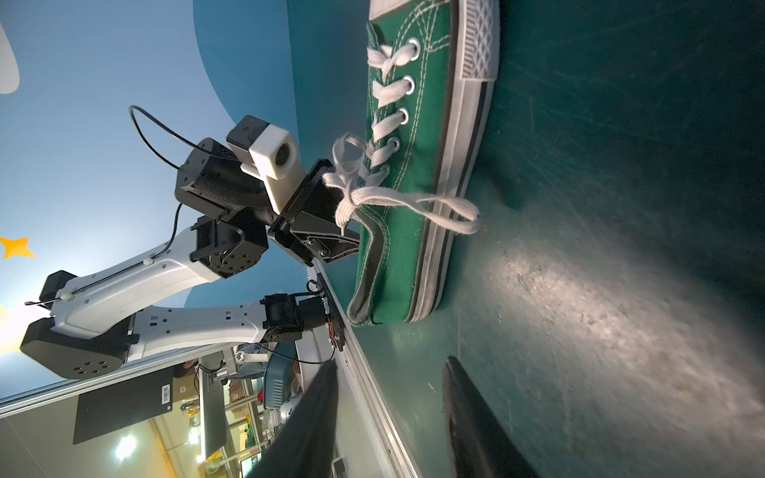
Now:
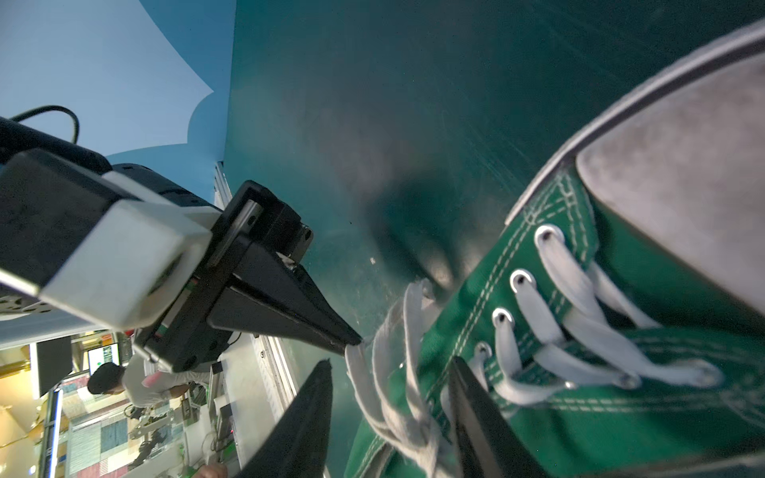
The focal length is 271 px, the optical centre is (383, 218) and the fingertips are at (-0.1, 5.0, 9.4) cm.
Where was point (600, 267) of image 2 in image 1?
[381, 44]
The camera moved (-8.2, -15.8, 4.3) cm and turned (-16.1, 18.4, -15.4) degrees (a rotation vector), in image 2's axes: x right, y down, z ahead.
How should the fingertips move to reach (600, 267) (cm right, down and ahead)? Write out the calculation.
In image 1: (381, 44)
Lens distortion: small, but non-square pixels can throw off triangulation
Estimated depth ≈ 7.9 cm
Right of the camera = (x - centre x) * depth / focal length = (600 - 383) * 7.9 / 271 = 6.3 cm
Down from the camera = (y - centre y) * depth / focal length = (267 - 218) * 7.9 / 271 = 1.4 cm
From the fingertips = (right, down, depth) - fingertips = (6.3, 1.4, 7.9) - (-0.1, 5.0, 9.4) = (6.4, -3.6, -1.5) cm
Would closing now pinch that exact spot? no
